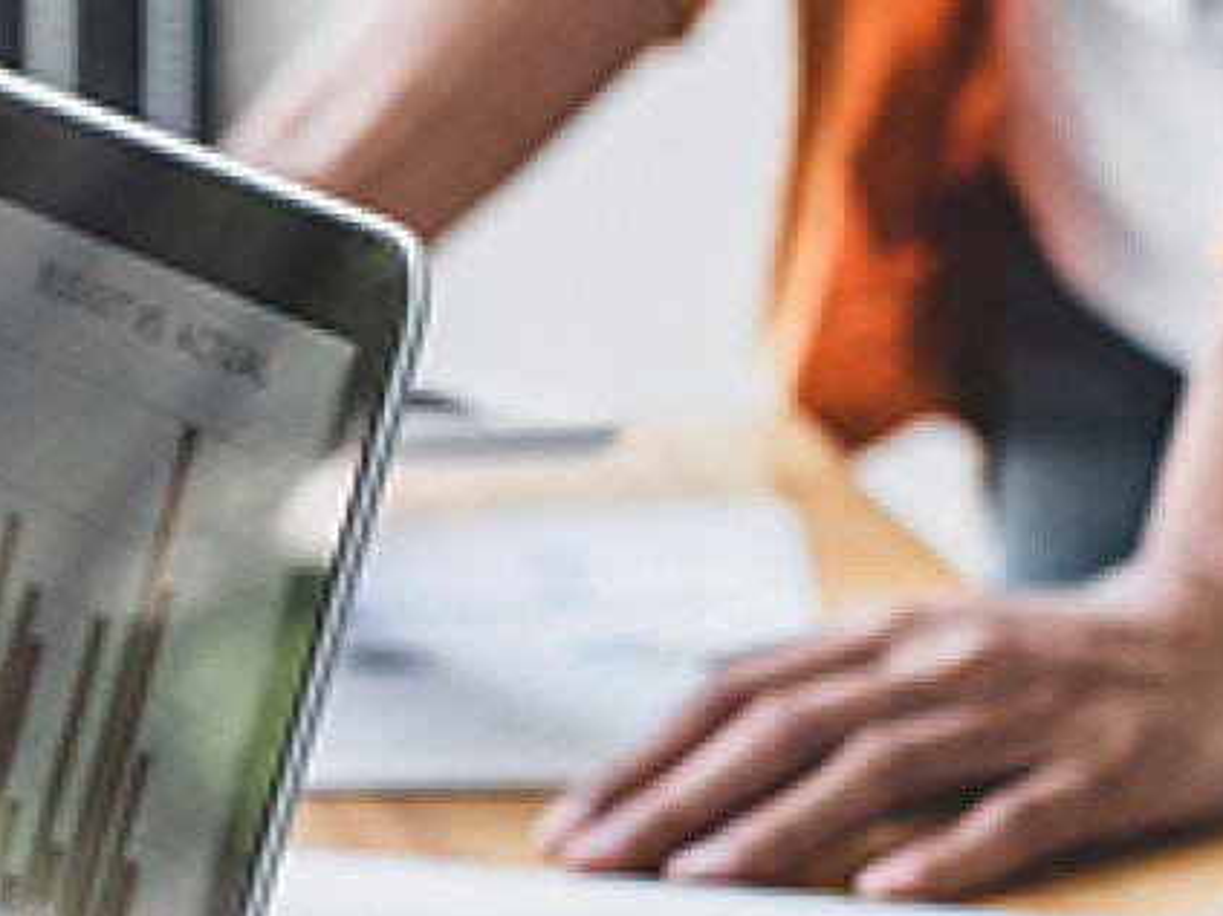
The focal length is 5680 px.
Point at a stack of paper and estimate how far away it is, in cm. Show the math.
Position in the image: (547, 640)
Edge pixels: (316, 744), (802, 547)
Size in pixels = sqrt((802 - 316)^2 + (744 - 547)^2) = 524 px
True size: about 14.5 cm
Distance from the camera = focal length * true size / size in pixels = 5680 * 14.5 / 524 = 157.2 cm
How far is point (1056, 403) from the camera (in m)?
1.790
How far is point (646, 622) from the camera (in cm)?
158.1
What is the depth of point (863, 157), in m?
1.786
